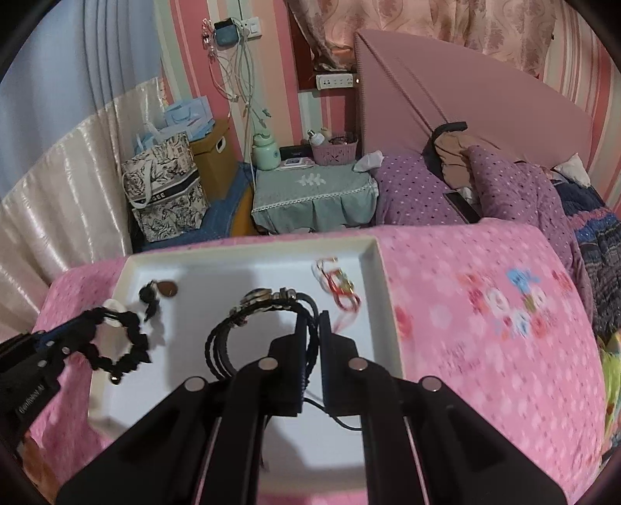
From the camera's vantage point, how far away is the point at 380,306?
8.66 inches

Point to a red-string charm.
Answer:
(338, 286)

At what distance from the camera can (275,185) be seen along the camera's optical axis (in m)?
0.90

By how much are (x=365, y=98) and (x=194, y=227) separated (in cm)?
75.8

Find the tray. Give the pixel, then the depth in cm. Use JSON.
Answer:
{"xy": [382, 303], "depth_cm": 21.5}

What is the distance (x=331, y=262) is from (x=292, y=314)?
0.244 ft

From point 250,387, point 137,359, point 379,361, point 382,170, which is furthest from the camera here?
point 382,170

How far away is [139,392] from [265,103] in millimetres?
1009

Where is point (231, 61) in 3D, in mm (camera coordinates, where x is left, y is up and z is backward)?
(311, 753, -665)

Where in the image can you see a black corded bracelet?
(248, 326)

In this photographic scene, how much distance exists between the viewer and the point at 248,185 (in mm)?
959

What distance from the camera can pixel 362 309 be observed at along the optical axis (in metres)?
0.23

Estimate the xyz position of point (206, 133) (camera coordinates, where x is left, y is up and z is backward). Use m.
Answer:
(0.369, 0.429, -0.712)

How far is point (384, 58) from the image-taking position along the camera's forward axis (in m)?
0.62

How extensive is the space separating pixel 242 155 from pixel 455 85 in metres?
1.00

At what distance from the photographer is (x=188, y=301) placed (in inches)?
10.02

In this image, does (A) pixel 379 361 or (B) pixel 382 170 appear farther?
(B) pixel 382 170

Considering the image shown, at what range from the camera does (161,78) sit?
2.122ft

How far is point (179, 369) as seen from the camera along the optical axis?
0.20 metres

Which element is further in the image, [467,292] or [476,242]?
[476,242]

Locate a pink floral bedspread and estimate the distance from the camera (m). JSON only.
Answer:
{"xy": [485, 319], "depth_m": 0.197}
